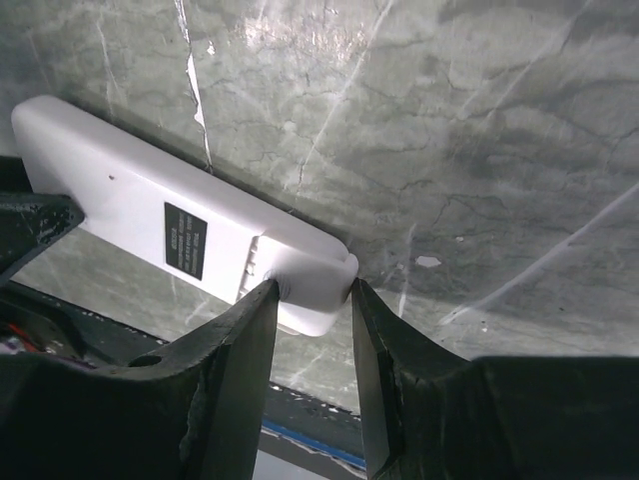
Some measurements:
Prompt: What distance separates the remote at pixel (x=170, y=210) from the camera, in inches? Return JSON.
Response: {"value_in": 5.5}

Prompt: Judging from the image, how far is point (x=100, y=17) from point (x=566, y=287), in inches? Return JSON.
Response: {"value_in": 6.7}

